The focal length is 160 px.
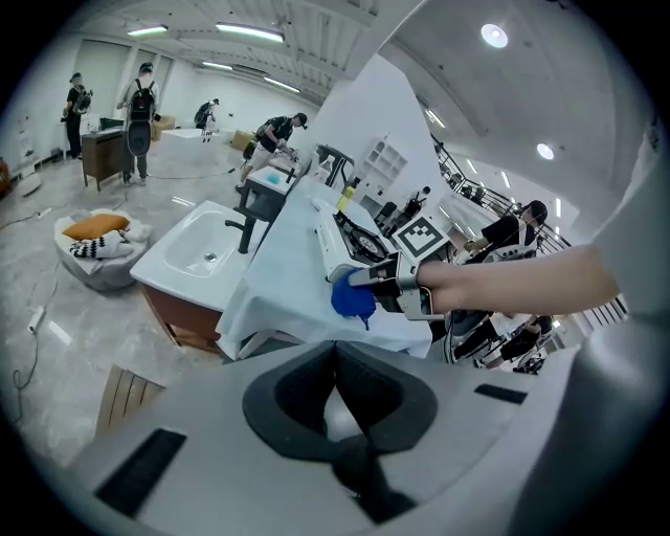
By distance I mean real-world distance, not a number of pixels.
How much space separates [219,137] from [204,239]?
438.2 centimetres

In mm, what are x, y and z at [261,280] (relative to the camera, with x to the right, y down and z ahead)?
(-134, 28, 282)

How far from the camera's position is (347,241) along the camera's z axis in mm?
405

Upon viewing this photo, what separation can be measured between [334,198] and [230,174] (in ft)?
10.920

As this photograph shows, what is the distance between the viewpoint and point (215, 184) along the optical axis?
229.9 centimetres

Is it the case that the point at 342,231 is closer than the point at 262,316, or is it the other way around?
the point at 262,316

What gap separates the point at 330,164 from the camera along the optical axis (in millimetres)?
669

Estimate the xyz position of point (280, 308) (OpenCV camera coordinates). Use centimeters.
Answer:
(-9.6, 8.0, 27.6)

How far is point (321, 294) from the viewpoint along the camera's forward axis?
34.1 cm

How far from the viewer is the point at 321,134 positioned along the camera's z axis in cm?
240.1

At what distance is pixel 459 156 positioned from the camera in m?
4.555

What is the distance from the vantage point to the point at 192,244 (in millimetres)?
587

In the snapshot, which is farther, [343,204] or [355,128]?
[355,128]

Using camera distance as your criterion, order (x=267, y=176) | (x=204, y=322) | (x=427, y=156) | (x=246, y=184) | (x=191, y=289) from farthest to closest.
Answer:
(x=427, y=156), (x=267, y=176), (x=246, y=184), (x=204, y=322), (x=191, y=289)

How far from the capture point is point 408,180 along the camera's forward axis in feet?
12.282

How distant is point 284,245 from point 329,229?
124mm

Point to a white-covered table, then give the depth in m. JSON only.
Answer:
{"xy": [289, 282], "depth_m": 0.315}

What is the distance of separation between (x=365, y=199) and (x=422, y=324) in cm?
400.1

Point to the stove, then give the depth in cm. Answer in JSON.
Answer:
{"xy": [356, 242], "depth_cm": 42.3}
